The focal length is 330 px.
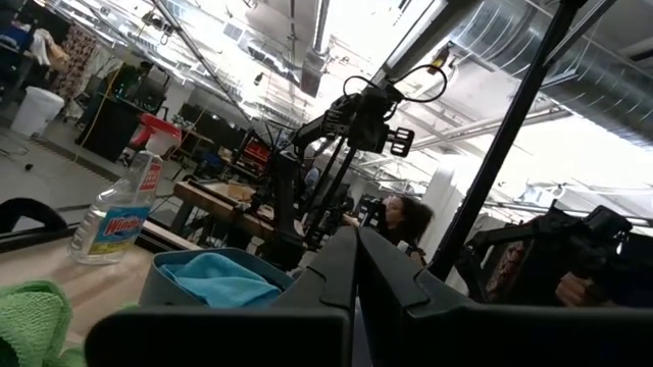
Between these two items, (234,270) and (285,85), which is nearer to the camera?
(234,270)

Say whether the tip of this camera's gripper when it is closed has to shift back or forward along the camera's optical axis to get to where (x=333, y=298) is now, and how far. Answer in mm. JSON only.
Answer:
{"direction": "back", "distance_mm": 48}

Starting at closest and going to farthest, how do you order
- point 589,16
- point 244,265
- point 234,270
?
point 234,270 → point 244,265 → point 589,16

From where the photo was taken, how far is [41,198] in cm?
279.0

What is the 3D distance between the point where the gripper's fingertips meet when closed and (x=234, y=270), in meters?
0.404

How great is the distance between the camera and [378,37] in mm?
3614

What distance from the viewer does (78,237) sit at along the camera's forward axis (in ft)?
1.799

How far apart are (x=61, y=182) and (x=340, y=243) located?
4.241m

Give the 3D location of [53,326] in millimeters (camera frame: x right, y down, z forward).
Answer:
(-182, 93, 216)

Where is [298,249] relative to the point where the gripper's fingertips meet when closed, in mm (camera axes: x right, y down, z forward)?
(-82, 130, 673)

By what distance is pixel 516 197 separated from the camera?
4857 mm

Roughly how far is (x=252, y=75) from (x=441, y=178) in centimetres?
351.3

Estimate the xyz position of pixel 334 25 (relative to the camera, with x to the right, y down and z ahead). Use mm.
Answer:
(64, -1875, 3842)

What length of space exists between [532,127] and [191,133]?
4.928 m

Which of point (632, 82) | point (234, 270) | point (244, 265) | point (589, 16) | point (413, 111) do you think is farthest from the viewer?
point (413, 111)

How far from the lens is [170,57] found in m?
5.344

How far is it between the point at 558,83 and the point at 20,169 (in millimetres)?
4798

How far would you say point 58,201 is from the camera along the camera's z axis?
114.83 inches

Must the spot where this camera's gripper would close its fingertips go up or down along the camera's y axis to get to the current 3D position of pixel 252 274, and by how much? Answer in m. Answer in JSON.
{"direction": "down", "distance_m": 0.108}

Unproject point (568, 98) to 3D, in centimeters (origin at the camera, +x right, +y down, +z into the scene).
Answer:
(187.6, -68.8, 255.2)

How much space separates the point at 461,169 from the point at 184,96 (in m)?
4.624

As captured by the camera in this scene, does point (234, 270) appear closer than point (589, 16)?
Yes

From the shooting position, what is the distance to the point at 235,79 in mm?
5506

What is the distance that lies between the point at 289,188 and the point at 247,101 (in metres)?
5.018

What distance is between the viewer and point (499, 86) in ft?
11.652

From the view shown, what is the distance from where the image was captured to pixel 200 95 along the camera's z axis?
5.513 m

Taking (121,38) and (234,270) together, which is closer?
(234,270)
